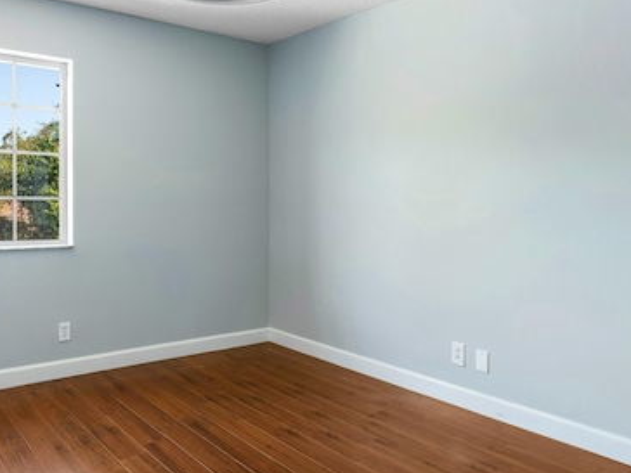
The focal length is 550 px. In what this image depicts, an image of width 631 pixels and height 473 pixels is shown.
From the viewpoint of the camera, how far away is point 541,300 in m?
3.13

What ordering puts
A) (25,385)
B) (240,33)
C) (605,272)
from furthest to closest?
(240,33) > (25,385) > (605,272)

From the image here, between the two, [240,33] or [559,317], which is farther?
[240,33]

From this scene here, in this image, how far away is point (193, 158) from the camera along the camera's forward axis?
14.3 feet

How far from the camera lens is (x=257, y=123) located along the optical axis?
4.74 metres

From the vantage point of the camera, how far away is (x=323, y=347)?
4.40m

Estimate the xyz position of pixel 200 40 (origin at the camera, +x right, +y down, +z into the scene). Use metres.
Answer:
(-0.94, -1.60, 4.32)

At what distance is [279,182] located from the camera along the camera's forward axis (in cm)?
474

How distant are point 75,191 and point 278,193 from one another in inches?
67.7

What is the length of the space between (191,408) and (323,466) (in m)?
1.00

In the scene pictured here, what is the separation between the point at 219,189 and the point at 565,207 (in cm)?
260

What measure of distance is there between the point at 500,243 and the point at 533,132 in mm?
645

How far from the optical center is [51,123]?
3.69 m

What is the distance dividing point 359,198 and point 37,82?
7.98ft

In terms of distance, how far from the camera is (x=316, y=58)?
14.2 ft

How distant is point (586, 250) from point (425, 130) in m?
1.21

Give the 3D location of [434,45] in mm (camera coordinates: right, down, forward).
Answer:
(747, -1222, 3534)

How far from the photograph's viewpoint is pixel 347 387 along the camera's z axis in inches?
149

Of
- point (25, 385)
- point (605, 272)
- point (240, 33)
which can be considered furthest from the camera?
point (240, 33)

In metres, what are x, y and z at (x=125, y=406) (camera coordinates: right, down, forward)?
(-1.14, 1.01, 3.28)

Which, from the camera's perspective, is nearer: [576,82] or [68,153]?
[576,82]

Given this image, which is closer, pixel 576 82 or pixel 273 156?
pixel 576 82

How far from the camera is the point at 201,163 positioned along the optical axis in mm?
4400
